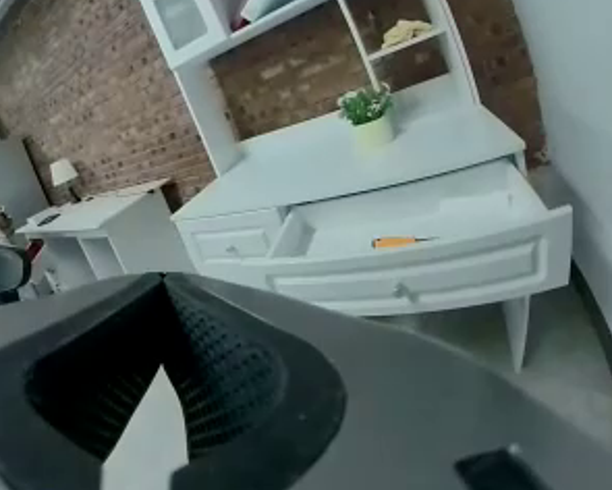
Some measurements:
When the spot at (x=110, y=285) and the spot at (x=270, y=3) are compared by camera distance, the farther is the spot at (x=270, y=3).
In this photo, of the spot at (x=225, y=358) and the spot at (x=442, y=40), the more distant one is the spot at (x=442, y=40).
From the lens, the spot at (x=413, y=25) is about 34.5 in away.
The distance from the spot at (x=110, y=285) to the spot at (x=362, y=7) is 55.1 in.
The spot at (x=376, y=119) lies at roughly 38.3 in from the camera.
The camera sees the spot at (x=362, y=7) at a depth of 42.8 in.
